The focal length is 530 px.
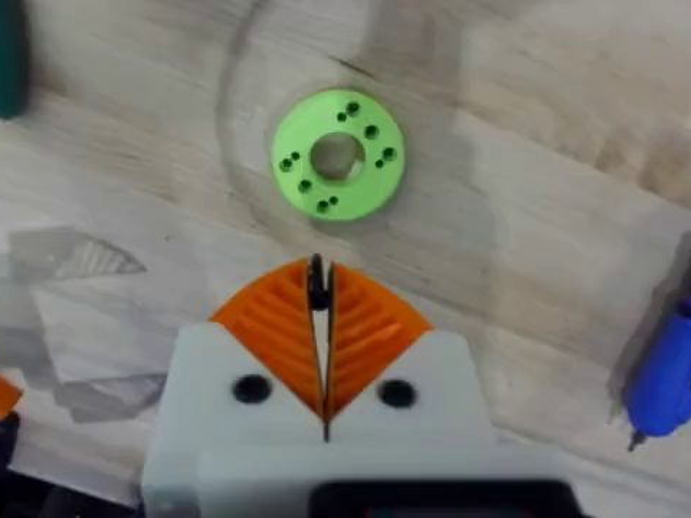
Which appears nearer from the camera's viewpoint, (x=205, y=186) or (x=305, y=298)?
(x=305, y=298)

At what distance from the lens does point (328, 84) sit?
0.351m

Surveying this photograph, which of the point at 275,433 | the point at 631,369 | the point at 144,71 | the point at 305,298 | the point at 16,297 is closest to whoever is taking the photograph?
the point at 275,433

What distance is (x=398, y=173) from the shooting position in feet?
1.172

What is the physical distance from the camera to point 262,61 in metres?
0.344

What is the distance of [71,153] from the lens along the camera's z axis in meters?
0.365

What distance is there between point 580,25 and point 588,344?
0.244 meters

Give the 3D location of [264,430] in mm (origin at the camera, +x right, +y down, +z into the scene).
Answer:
(-20, 41, 126)

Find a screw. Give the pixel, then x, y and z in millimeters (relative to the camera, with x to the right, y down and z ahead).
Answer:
(315, 282), at (-11, 8, 188)

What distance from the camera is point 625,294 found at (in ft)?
1.384

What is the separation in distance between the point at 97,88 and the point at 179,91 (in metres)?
0.056

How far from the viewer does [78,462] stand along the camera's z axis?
0.481m

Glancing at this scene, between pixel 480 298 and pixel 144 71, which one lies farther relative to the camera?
pixel 480 298

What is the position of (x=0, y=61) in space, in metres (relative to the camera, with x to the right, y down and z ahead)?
(-0.216, -0.124, 0.314)

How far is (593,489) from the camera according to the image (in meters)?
0.502

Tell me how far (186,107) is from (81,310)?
191 mm

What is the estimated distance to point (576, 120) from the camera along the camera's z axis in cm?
36.7

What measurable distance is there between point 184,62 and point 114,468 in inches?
14.73
